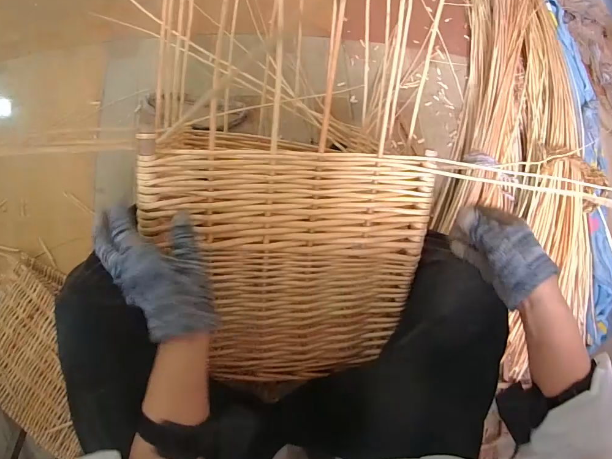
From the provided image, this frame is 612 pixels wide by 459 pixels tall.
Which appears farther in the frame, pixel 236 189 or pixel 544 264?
pixel 236 189

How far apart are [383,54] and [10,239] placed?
3.239 ft

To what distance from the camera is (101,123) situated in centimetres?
72.5

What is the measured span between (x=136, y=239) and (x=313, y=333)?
0.785 ft

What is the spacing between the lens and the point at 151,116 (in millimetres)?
753

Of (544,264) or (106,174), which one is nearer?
(544,264)

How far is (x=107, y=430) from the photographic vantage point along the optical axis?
0.275 m

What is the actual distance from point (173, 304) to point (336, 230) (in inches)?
7.62

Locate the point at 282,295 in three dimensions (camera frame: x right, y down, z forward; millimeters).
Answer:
(-26, 74, 418)

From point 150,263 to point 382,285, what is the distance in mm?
270

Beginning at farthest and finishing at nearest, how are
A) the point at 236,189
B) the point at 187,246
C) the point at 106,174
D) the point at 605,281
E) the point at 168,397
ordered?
the point at 605,281, the point at 106,174, the point at 236,189, the point at 187,246, the point at 168,397

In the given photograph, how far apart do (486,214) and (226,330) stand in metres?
0.308

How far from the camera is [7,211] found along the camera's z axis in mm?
636

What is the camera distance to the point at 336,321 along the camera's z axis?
0.443 metres

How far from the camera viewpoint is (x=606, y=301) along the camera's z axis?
2.676 feet

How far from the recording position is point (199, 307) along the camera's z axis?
0.996 feet

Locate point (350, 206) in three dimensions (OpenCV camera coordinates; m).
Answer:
(0.047, -0.025, 0.399)

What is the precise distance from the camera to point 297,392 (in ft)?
1.630

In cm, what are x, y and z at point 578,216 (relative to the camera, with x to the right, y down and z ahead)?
(69.1, -3.0, 77.3)

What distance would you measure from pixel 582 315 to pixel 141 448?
3.374ft

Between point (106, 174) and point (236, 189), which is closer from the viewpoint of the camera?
point (236, 189)

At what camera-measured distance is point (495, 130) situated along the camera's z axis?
82.4cm

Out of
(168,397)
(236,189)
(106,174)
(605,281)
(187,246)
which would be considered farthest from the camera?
(605,281)
